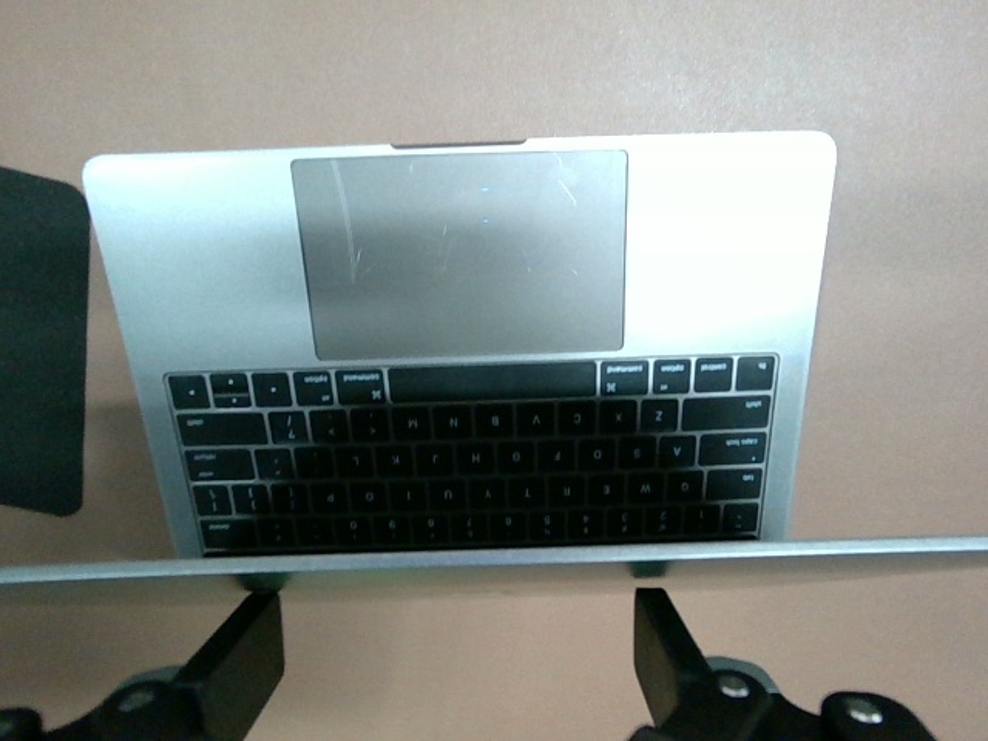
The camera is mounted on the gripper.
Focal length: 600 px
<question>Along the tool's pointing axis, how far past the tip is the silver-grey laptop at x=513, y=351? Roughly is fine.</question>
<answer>11 centimeters</answer>
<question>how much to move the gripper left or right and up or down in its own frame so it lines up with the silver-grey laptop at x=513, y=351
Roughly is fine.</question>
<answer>right by 2 centimeters, then up by 6 centimeters</answer>
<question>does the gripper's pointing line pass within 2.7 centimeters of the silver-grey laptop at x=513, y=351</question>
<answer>no</answer>
